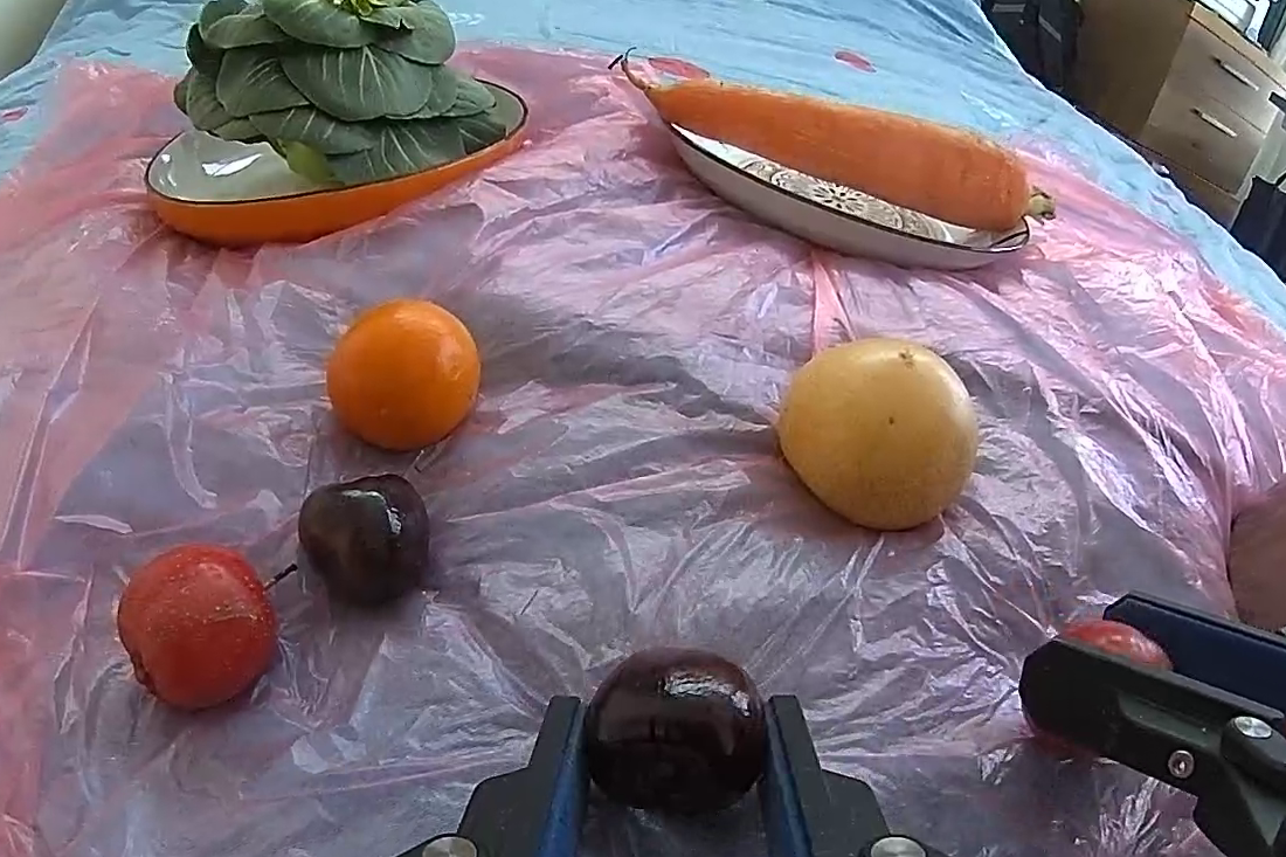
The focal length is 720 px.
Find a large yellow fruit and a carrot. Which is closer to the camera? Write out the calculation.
Large yellow fruit: at (880, 434), depth ≈ 16.3 cm
Carrot: at (952, 174), depth ≈ 28.3 cm
Compare the depths: 16.3 < 28.3
Closer to the camera: large yellow fruit
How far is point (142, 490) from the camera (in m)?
0.134
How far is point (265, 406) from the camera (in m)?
0.161
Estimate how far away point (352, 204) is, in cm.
20.6
